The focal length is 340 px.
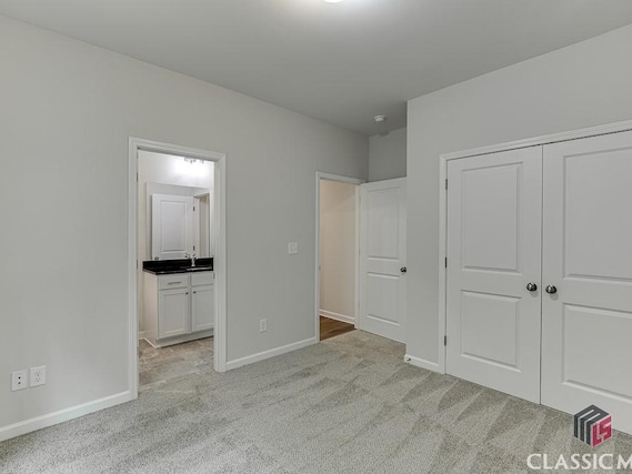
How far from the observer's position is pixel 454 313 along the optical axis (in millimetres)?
3009

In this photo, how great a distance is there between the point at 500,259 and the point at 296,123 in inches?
95.0

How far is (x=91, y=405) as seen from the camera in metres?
2.35

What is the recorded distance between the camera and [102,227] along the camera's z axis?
2.41m

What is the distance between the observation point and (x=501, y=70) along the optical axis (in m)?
2.71

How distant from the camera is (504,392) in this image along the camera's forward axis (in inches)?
107

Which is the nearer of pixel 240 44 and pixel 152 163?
pixel 240 44

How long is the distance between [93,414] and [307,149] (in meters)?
3.05

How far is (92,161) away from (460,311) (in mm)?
3152

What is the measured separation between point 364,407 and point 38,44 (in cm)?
333

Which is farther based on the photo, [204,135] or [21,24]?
[204,135]

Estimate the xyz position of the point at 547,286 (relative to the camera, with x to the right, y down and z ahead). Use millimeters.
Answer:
(1692, 366, 2507)

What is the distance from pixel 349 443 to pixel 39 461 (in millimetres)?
1762

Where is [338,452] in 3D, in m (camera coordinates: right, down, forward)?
(0.13, 1.25, 1.96)

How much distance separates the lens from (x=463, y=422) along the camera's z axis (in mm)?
2291

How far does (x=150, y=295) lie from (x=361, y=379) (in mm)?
2573

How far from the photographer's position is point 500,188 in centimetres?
273

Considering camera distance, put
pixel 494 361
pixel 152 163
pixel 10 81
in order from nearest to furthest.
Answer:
1. pixel 10 81
2. pixel 494 361
3. pixel 152 163

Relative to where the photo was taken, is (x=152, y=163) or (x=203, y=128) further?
(x=152, y=163)

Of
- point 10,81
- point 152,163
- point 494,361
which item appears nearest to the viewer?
point 10,81

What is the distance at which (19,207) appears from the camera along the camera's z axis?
2084mm

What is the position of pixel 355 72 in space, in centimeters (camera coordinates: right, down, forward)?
(33, -135, 277)

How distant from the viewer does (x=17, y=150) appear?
208 cm
